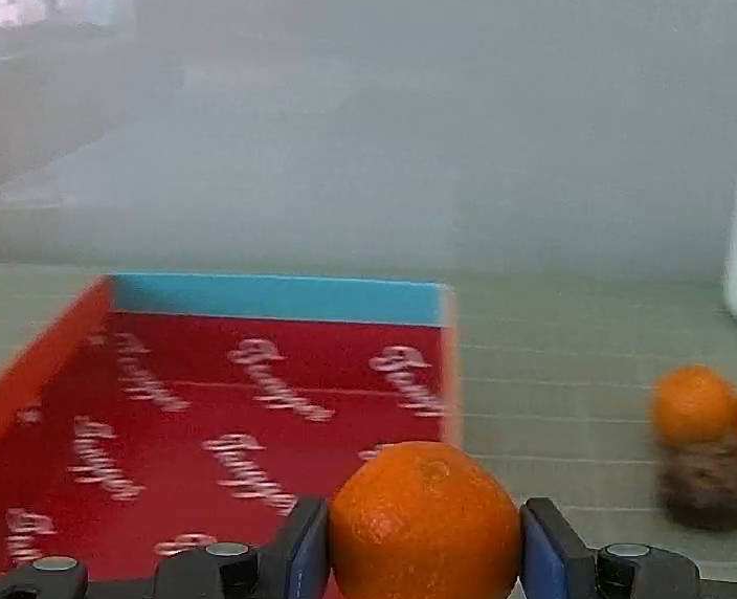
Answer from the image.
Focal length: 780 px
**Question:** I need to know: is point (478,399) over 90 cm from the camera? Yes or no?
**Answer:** No.

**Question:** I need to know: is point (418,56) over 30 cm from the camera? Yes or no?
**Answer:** Yes.

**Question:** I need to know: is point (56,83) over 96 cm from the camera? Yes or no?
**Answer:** No.

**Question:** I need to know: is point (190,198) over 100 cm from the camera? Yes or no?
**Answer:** No.

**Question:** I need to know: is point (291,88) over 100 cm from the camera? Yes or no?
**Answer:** No.

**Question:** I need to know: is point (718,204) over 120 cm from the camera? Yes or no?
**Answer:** No.

